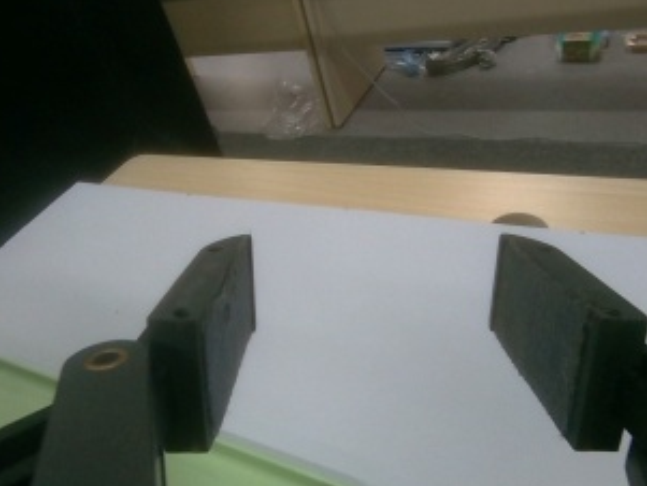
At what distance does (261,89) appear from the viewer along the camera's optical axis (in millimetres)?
2449

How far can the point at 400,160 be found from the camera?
1.72 m

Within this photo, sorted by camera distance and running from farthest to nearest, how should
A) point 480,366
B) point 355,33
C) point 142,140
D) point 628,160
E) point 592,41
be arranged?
point 592,41
point 355,33
point 628,160
point 142,140
point 480,366

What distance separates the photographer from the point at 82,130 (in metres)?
1.04

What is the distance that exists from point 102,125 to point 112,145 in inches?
2.04

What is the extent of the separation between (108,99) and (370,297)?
1.01 metres

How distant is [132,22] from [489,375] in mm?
1243

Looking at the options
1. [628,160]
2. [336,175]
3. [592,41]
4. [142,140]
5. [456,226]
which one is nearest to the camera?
[456,226]

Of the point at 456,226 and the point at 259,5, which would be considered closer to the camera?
the point at 456,226

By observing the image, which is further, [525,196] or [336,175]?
[336,175]

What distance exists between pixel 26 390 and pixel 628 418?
0.42 meters

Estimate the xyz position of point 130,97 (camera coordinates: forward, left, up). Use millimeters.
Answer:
(1175, 485, 365)

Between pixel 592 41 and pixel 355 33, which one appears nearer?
pixel 355 33

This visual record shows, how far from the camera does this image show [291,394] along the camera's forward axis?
1.015 ft

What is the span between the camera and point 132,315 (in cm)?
40.8

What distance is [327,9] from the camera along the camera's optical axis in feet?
5.42

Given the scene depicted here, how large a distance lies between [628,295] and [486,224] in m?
0.11

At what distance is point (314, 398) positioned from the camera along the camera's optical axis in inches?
11.89

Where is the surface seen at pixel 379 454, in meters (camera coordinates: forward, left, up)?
(0.266, -0.032, -0.120)

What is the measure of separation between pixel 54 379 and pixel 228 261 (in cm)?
34.2

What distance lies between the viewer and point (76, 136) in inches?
40.07

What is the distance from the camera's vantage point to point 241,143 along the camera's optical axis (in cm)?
209.1

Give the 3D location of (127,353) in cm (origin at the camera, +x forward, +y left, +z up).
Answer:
(6.8, 2.8, -1.6)
